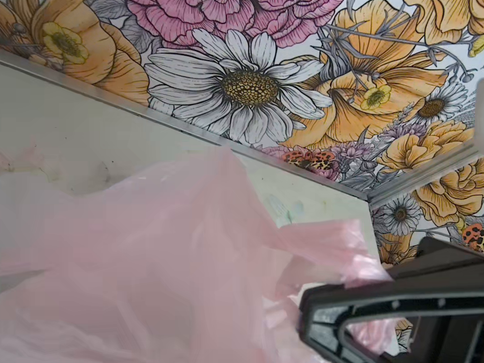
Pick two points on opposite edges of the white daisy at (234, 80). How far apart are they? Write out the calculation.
Physical size ≈ 33.2 cm
Edges: (157, 50), (323, 116)
Size in pixels = √((323 - 157)² + (116 - 50)²) = 179 px
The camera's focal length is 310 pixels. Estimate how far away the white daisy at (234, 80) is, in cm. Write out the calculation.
Distance from the camera = focal length · physical size / size in pixels = 310 · 33.2 / 179 = 57.5 cm
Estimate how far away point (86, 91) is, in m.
0.510
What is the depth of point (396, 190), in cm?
94.3
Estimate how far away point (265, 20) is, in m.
0.458
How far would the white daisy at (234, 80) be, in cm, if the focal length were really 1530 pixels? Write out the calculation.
Distance from the camera = focal length · physical size / size in pixels = 1530 · 33.2 / 179 = 283.8 cm
